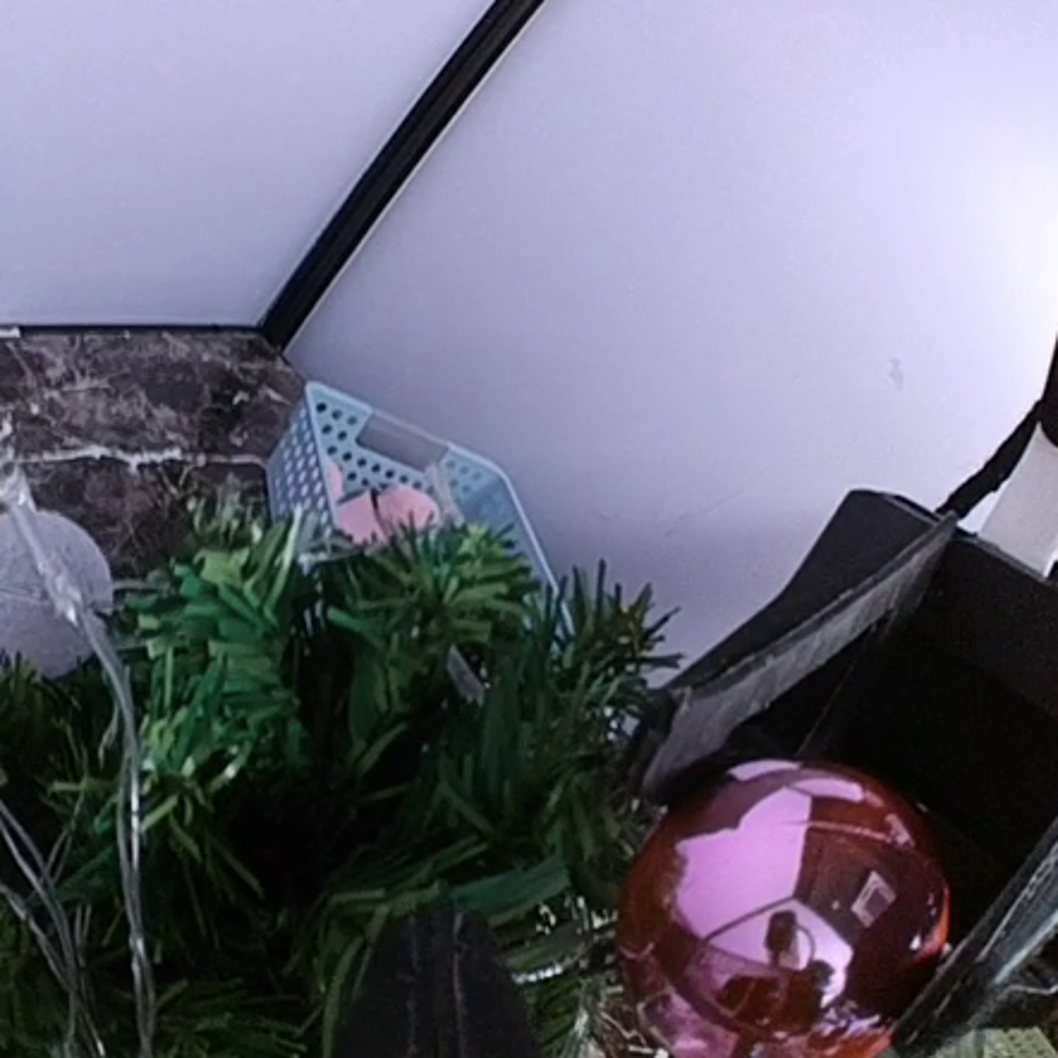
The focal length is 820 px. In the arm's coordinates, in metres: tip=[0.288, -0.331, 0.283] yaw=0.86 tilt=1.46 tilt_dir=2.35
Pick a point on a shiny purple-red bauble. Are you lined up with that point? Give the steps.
Shiny purple-red bauble: at (786, 891)
Going straight down, the gripper lands at: (271, 1040)
Offset right in the image ≈ 0.029 m
Offset up in the image ≈ -0.001 m
Image right, in the arm's axes = (cos(yaw), sin(yaw)) = (cos(0.86), sin(0.86)) = (0.652, 0.758)
Image up, in the arm's axes = (-sin(yaw), cos(yaw)) = (-0.758, 0.652)
Move = offset right × image right + offset up × image up = 0.029 × (0.652, 0.758) + (-0.001) × (-0.758, 0.652) = (0.020, 0.021) m
New position = tip + move = (0.288, -0.331) + (0.020, 0.021) = (0.308, -0.310) m
Distance to move = √(0.020² + 0.021²) = 0.029 m
Lined up (within 0.02 m)? 0.029 ≥ 0.02, so no
